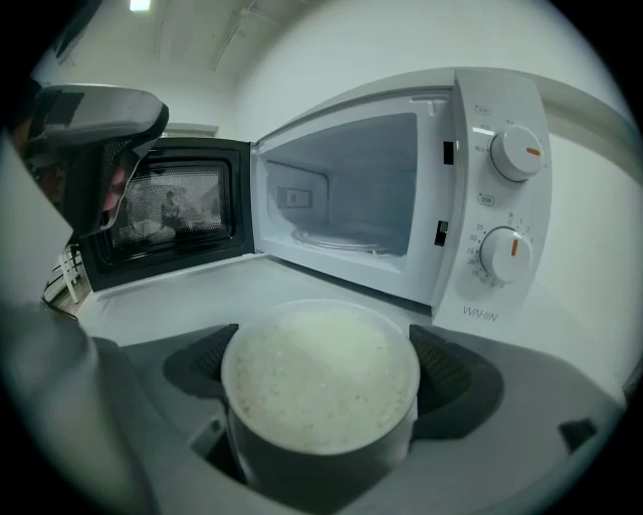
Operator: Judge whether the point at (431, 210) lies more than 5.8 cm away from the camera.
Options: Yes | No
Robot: Yes
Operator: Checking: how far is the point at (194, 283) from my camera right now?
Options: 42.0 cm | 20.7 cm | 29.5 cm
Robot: 20.7 cm
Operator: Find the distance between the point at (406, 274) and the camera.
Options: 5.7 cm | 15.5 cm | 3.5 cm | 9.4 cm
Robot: 15.5 cm
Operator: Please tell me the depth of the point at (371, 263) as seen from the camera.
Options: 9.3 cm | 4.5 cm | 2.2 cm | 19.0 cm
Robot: 19.0 cm
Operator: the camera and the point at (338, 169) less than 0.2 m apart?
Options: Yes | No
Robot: No
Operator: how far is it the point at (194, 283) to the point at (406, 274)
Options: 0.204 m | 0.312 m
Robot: 0.312 m
